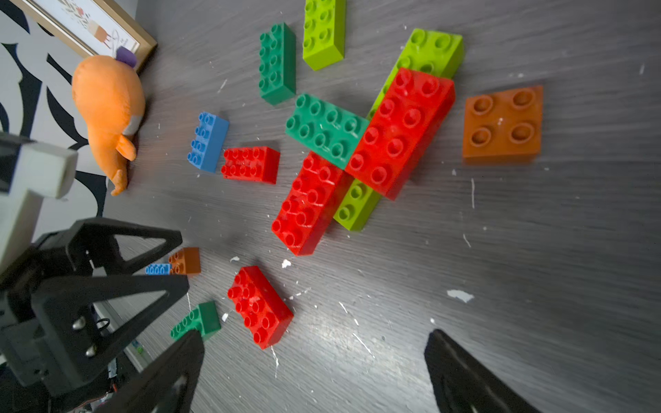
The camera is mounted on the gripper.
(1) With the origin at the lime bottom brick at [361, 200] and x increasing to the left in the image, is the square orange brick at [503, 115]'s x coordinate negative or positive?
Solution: Negative
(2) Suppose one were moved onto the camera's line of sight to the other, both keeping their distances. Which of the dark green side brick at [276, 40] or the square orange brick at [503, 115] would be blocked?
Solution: The dark green side brick
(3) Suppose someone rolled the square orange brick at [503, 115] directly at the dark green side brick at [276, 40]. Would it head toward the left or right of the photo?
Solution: Left
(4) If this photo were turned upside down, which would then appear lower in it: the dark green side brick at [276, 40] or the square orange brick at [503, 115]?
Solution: The dark green side brick
